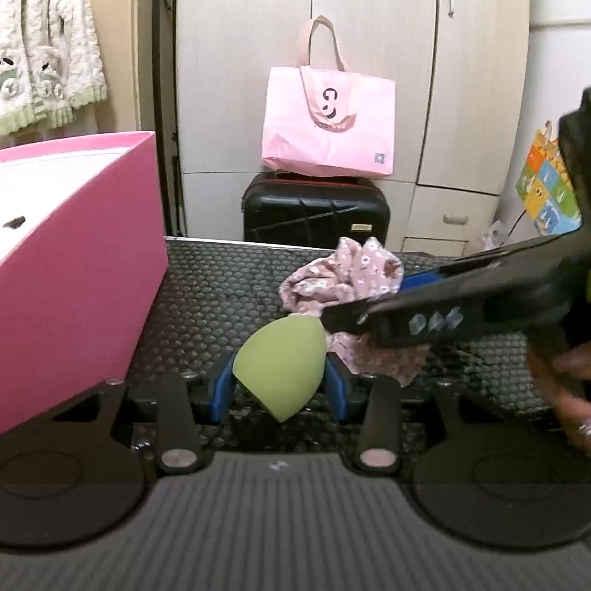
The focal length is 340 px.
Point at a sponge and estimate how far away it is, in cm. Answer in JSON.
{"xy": [280, 364], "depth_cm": 13.2}
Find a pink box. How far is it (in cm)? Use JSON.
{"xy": [53, 323], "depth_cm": 10.4}
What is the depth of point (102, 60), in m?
0.785
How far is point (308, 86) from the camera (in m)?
0.719
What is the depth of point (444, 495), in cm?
4.7
